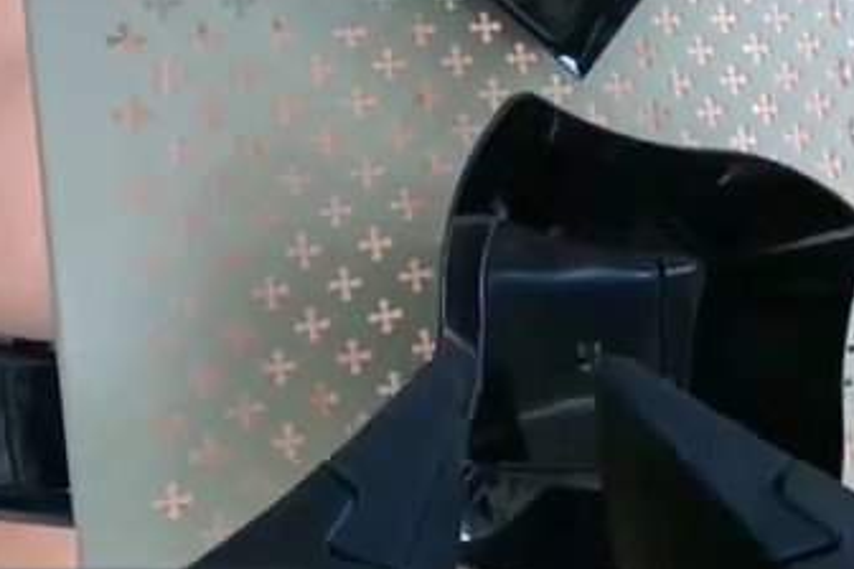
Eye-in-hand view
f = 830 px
Is the plate @ 776,293 less than 1.6 inches from the gripper's fingertips? Write 1 for yes and 0 for no. 0
